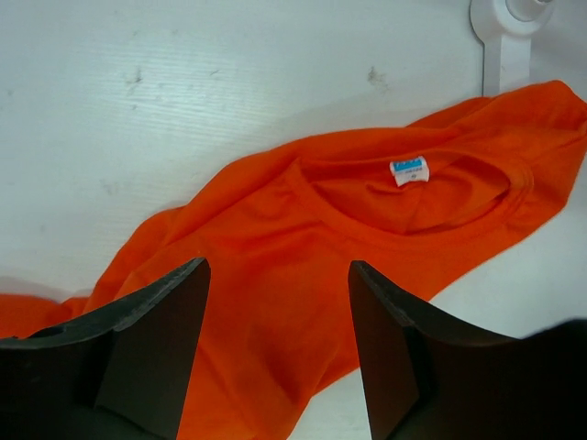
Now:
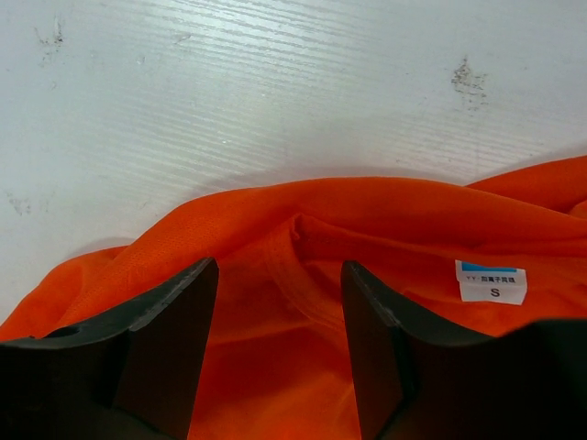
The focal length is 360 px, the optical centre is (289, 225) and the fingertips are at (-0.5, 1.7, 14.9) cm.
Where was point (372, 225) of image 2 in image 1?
[341, 156]
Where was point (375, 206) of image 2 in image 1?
[340, 145]
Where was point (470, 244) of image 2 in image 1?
[395, 153]
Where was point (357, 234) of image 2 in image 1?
[334, 162]
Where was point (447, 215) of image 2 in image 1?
[379, 142]
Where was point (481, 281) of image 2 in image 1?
[406, 173]
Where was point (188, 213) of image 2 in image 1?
[227, 172]
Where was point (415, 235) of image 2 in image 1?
[365, 157]
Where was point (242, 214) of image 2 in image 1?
[261, 166]
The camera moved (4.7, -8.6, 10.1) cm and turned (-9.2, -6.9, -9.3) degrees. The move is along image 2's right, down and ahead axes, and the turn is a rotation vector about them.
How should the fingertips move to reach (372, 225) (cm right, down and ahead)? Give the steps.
Match in image 1: (341, 156)
Lens distortion: small
Corrected for the turn = (341, 156) rotated by (9.2, 6.9, 9.3) degrees = (406, 105)
Parallax in y = 105 - 225 = -120 px
Pixels from centre = 105 - 225 = -120 px
Depth = (focal length · move down - pixels from centre · move ahead) / parallax = (360 · (-8.6) - (-120) · 10.1) / (-120) = (-3096 - (-1212)) / (-120) = -1884 / (-120) = 15.7 cm
Right of the camera = (x - centre x) · depth / focal length = (372 - 289) · 15.7 / 360 = 3.6 cm
Down from the camera = (y - centre y) · depth / focal length = (225 - 225) · 15.7 / 360 = 0.0 cm
Offset = (right, down, depth) - fingertips = (3.6, 0.0, 15.7) - (-0.5, 1.7, 14.9) = (4.1, -1.7, 0.8) cm
Is that point where the fingertips would close? no
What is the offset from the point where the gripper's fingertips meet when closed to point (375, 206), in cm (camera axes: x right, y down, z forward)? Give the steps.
Match in image 1: (340, 145)
Lens distortion: small
Corrected for the turn = (340, 145) rotated by (9.2, 6.9, 9.3) degrees = (407, 92)
Parallax in y = 92 - 206 = -114 px
Pixels from centre = 92 - 225 = -133 px
Depth = (focal length · move down - pixels from centre · move ahead) / parallax = (360 · (-8.6) - (-133) · 10.1) / (-114) = (-3096 - (-1343.3)) / (-114) = -1752.7 / (-114) = 15.4 cm
Right of the camera = (x - centre x) · depth / focal length = (375 - 289) · 15.4 / 360 = 3.7 cm
Down from the camera = (y - centre y) · depth / focal length = (206 - 225) · 15.4 / 360 = -0.8 cm
Offset = (right, down, depth) - fingertips = (3.7, -0.8, 15.4) - (-0.5, 1.7, 14.9) = (4.2, -2.5, 0.5) cm
Is that point where the fingertips would close? no
